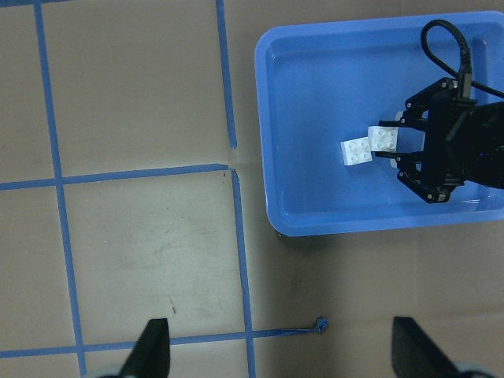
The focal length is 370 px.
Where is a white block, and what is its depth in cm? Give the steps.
Location: (356, 150)
Endpoints: (343, 154), (369, 149)
Span in the image = √((369 − 343)² + (154 − 149)²) = 26 px
Actual span ≈ 3.5 cm
Depth = focal length × actual span ÷ span in the image = 370 × 3.5 ÷ 26 = 49.8 cm
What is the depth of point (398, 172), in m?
0.448
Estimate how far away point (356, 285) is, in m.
0.512
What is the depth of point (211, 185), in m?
0.501
